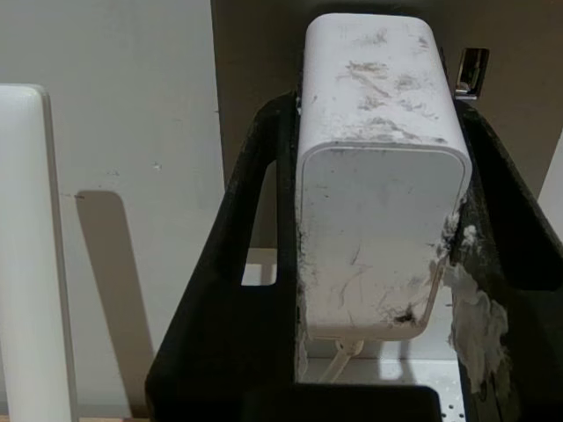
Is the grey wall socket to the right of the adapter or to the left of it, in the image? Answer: right
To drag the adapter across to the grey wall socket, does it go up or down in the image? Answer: up
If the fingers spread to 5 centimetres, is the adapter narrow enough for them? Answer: yes
